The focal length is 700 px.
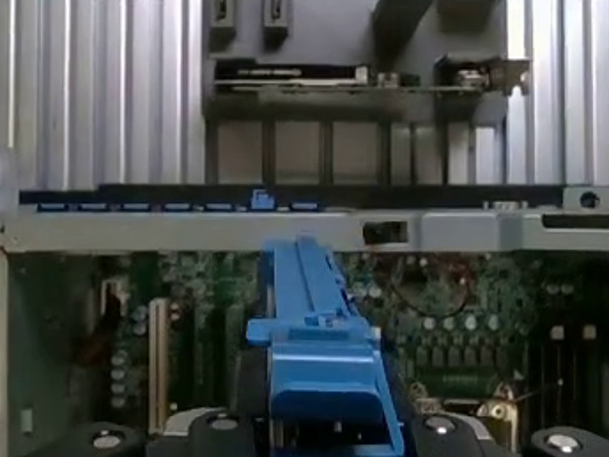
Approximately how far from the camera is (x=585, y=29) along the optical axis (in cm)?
48.2

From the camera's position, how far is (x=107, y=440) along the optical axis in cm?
10.5

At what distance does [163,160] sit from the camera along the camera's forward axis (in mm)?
476

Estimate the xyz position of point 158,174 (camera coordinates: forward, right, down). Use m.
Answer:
(0.477, -0.102, -0.038)

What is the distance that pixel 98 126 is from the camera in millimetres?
475

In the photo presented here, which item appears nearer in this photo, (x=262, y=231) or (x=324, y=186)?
(x=262, y=231)

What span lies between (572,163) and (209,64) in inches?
10.13

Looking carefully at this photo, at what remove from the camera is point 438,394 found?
18.40 inches

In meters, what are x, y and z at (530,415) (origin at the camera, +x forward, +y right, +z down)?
(0.470, 0.146, 0.121)

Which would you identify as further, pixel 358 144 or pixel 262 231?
pixel 358 144

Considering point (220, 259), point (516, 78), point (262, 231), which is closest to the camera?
point (262, 231)

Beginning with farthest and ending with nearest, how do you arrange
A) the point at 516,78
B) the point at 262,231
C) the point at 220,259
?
the point at 220,259 > the point at 516,78 > the point at 262,231

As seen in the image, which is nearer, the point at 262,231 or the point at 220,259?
the point at 262,231

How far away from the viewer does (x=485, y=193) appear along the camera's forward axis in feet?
1.537

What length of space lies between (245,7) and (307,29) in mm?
45

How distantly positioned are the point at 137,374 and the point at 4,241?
182 mm

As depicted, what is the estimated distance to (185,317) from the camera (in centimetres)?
46.3

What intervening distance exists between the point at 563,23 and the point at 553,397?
0.251m

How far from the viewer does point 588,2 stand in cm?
48.1

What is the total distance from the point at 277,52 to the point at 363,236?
20.6 centimetres

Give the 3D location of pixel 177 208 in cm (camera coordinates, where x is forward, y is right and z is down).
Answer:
(45.8, -8.4, -1.4)

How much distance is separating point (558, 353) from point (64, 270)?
0.315 m

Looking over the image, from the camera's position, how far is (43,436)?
0.363 metres
